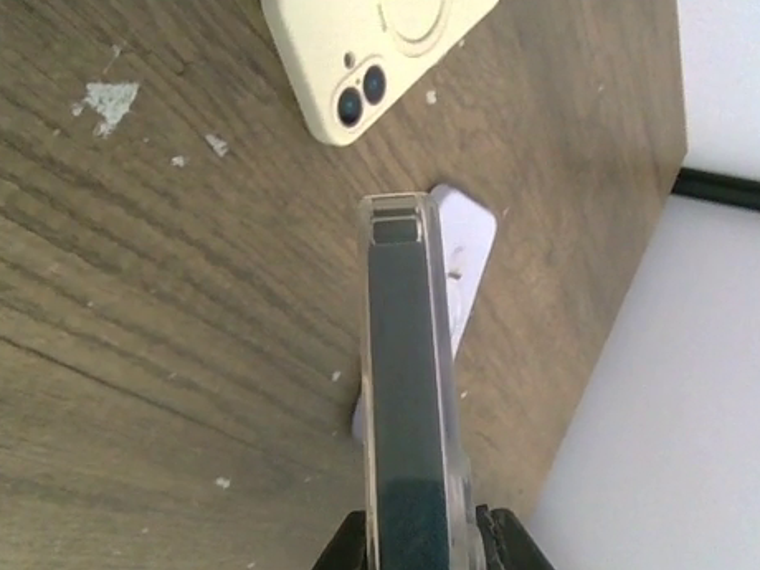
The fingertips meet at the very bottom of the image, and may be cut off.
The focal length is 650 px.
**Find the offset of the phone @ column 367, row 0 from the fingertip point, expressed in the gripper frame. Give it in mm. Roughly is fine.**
25 mm to the left, 76 mm up and 217 mm forward.

